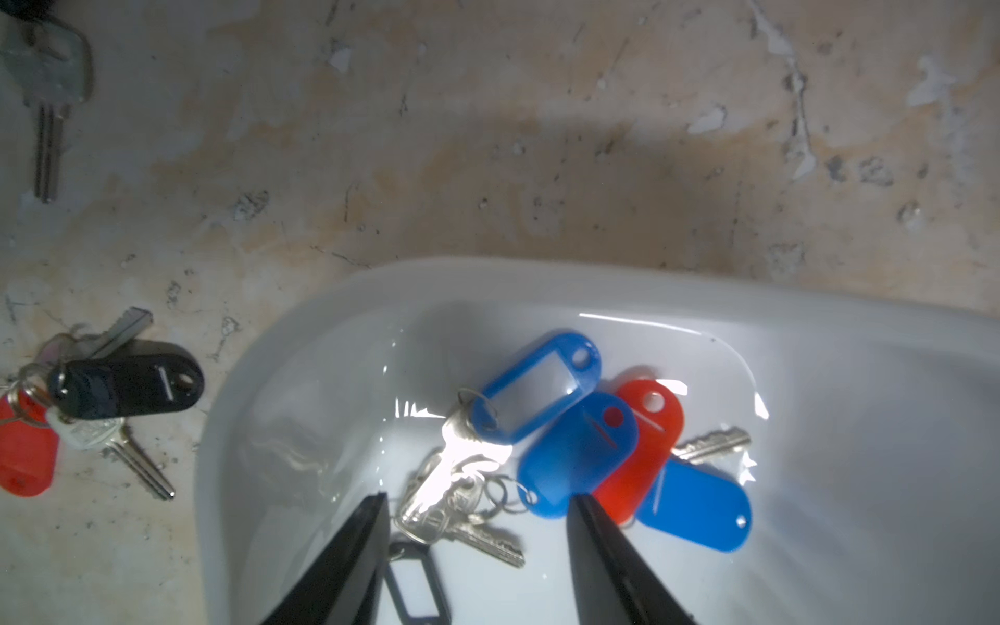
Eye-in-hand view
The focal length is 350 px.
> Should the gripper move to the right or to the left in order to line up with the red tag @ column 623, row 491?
Right.
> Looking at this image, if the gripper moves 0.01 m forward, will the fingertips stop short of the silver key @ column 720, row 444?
Yep.
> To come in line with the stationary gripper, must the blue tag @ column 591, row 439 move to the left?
Yep.
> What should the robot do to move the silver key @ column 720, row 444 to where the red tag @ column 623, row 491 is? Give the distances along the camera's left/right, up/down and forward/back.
Left by 0.038 m / down by 0.010 m / back by 0.012 m.
